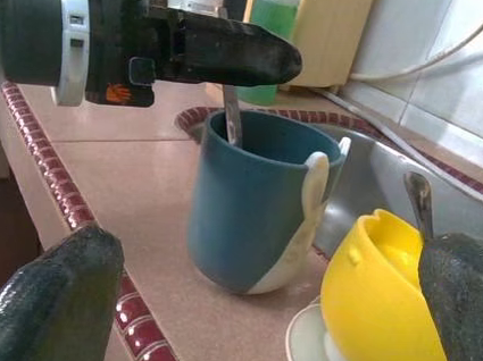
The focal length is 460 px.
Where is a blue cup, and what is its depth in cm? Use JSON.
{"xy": [261, 193], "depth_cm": 23.9}
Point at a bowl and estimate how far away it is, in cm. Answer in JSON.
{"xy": [377, 319], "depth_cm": 16.6}
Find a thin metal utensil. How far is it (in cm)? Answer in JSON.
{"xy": [416, 183], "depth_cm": 28.6}
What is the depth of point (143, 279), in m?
0.281
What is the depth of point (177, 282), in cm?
28.6
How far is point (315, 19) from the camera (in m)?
0.685
